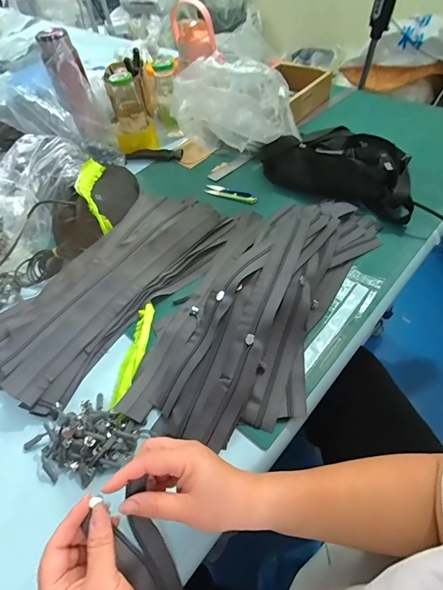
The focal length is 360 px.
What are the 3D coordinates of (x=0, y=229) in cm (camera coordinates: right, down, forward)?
(-42.1, -12.4, 69.0)

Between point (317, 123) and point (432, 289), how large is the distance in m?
0.78

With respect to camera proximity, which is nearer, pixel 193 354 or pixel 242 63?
pixel 193 354

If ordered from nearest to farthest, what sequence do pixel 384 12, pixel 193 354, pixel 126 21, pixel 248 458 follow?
pixel 248 458 → pixel 193 354 → pixel 384 12 → pixel 126 21

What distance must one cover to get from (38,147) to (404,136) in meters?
0.94

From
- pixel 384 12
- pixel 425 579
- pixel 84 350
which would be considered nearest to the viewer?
pixel 425 579

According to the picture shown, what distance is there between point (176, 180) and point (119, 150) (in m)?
0.17

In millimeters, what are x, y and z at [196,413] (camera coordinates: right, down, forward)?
(-31, 144, 432)

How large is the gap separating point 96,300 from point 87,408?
0.16m

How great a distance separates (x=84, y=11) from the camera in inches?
77.18

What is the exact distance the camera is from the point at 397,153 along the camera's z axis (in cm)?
66.4

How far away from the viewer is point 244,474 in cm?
33.9

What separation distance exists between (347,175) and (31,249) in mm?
586

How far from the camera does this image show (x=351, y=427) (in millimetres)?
538

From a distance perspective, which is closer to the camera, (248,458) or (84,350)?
(248,458)

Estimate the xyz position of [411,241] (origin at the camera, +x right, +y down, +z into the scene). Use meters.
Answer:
(0.323, -0.090, 0.595)

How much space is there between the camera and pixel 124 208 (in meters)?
0.65

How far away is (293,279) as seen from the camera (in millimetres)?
487

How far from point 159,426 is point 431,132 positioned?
3.260 feet

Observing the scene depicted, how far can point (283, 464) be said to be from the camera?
2.522 ft

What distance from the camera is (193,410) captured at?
0.43 meters

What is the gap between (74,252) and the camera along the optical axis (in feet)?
1.98

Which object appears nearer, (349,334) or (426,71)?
(349,334)
